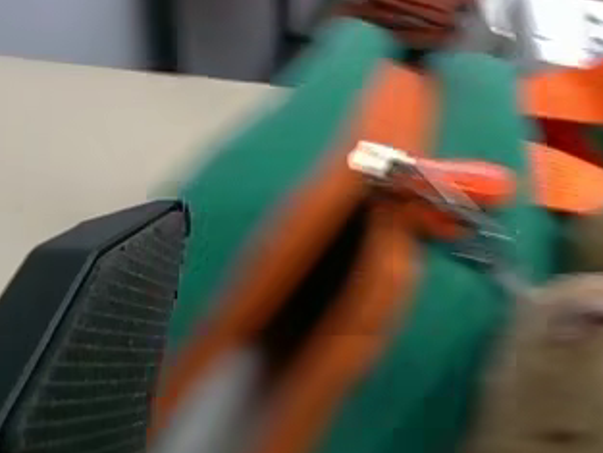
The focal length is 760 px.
Q1. Looking at this photo, would you say the point at [538, 184] is nearer to the camera than the point at [324, 232]? (yes/no)
A1. No.

Q2. Give me the range from the camera to the point at [426, 374]. Report lengths in mm.
A2. Around 139 mm.

Q3. From the camera's viewpoint, is the point at [307, 199] closer in than the point at [58, 353]? (yes/no)
A3. No.

Q4. Find the depth of the point at [97, 421]. Report lengths in mm.
A4. Around 77 mm.

Q5. How far away from the viewer does the point at [72, 330] sit (mm)?
A5. Around 71 mm.

Q6. distance from the point at [97, 421] to the point at [307, 199] (mm)?
A6. Around 81 mm.

